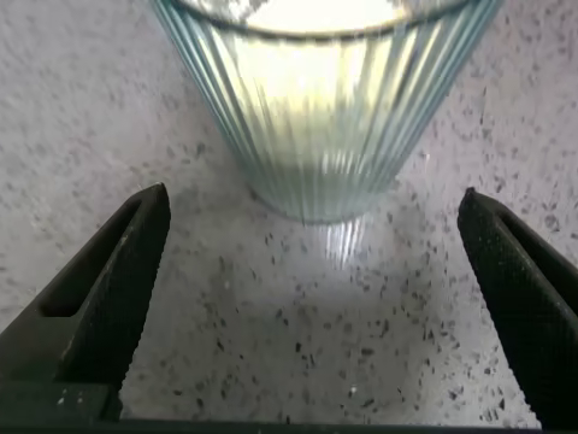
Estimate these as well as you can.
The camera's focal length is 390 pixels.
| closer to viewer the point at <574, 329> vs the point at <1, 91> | point at <574, 329> |
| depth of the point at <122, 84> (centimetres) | 20 |
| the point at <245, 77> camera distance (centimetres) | 8 |
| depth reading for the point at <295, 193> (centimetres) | 13 |
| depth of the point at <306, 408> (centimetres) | 14 |
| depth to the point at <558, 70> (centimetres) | 18 |
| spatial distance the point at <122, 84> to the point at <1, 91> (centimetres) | 7 |
